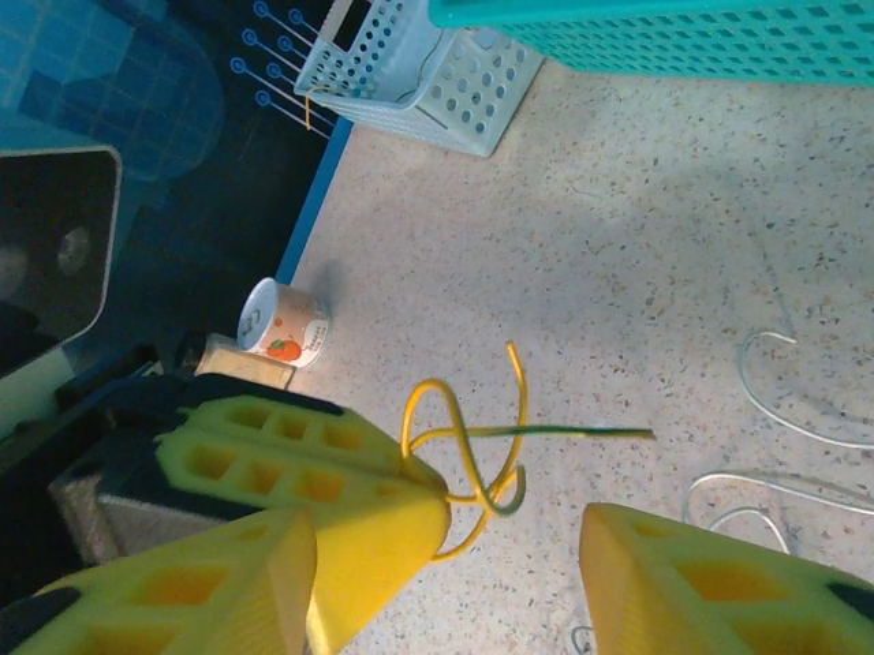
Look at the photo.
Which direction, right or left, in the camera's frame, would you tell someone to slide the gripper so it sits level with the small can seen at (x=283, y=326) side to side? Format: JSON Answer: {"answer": "left"}
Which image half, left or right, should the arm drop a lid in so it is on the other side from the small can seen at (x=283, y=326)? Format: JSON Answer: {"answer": "right"}
